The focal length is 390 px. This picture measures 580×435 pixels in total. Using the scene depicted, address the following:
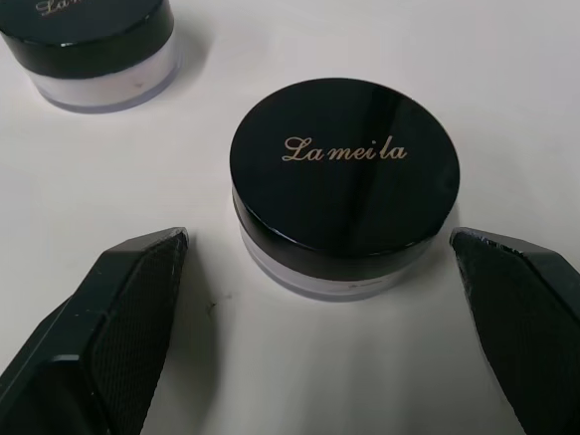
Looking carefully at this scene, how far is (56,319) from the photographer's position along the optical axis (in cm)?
6.0

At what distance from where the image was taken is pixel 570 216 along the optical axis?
0.119m

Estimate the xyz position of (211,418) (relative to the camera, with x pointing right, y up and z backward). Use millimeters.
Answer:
(-18, -46, -90)

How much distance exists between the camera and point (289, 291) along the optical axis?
10.6cm

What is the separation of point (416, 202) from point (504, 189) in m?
0.056

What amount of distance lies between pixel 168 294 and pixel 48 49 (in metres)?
0.080

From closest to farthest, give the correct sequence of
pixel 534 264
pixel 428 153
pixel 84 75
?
pixel 534 264, pixel 428 153, pixel 84 75

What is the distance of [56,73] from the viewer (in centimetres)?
11.7

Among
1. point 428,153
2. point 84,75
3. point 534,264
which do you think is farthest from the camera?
point 84,75

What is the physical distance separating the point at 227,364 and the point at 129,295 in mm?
40

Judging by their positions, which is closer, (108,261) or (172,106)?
(108,261)

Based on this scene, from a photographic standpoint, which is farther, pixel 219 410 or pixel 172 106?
pixel 172 106

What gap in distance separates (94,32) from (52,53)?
0.013 m

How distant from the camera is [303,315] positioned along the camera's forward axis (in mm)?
104

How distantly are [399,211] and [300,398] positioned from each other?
0.164 feet

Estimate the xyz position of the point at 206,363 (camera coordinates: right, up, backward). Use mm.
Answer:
(-21, -36, -96)

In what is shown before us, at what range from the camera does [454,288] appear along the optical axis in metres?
0.107

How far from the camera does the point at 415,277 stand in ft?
0.356

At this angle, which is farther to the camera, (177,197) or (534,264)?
(177,197)

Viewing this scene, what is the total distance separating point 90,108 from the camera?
0.437ft

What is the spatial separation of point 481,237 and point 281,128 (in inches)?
2.03

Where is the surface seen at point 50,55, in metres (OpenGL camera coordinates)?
(-0.070, 0.047, -0.111)

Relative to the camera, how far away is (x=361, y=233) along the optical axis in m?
0.082
